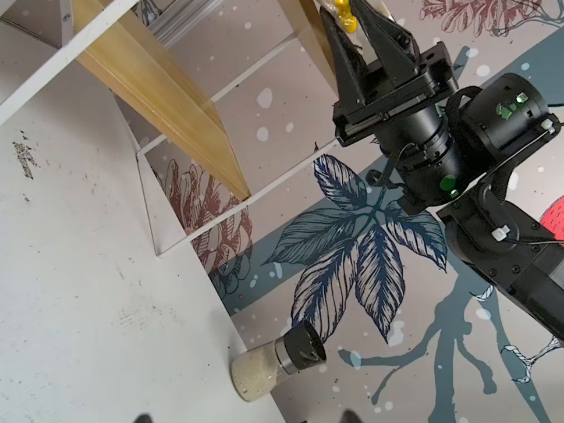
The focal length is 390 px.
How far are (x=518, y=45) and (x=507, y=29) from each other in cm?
2.9

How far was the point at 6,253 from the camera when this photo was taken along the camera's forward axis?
1.079 feet

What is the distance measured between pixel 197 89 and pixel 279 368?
401 millimetres

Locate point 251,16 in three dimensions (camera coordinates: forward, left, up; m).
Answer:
(0.719, 0.060, 0.339)

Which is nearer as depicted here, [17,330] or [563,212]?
[17,330]

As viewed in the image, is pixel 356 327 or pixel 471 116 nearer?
pixel 471 116

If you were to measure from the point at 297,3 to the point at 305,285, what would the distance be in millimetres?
467

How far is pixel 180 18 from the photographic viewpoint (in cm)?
73.2

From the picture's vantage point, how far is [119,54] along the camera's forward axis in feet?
1.192

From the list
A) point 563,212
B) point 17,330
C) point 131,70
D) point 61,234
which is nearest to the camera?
point 17,330

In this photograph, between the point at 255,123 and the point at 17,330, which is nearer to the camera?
the point at 17,330

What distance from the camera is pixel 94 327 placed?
1.245 feet

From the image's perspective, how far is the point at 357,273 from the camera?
2.275ft

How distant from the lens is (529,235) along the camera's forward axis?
353mm

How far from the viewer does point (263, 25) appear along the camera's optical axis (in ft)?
2.347

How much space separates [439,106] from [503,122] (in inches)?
2.44

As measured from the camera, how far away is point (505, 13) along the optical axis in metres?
0.629

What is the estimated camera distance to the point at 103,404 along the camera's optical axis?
0.343m

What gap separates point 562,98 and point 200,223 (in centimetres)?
61.3

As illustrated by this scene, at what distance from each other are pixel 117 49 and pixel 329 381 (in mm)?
602

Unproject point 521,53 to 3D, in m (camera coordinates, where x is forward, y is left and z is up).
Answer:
(0.626, -0.356, 0.223)

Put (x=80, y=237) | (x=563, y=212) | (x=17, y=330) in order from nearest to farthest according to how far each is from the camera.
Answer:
(x=17, y=330)
(x=80, y=237)
(x=563, y=212)

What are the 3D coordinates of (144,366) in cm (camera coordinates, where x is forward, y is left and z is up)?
(41.7, 15.2, -15.8)
